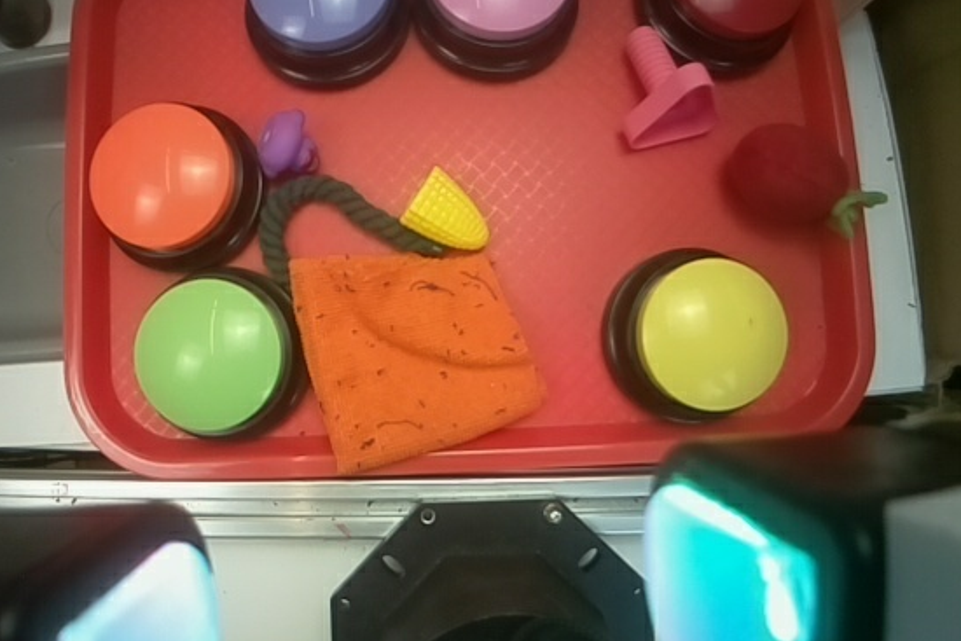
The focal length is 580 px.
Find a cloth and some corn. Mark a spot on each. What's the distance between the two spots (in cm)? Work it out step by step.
Cloth: at (413, 355), depth ≈ 27.1 cm
Corn: at (444, 210), depth ≈ 27.2 cm
Gap in the image plane ≈ 7.0 cm
Depth gap = 27.2 - 27.1 = 0.1 cm
Straight-line distance = √(gap in the image plane² + depth gap²) = √(7.0² + 0.1²) = 7.0 cm
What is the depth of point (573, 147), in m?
0.304
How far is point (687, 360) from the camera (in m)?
0.259
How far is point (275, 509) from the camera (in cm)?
28.3
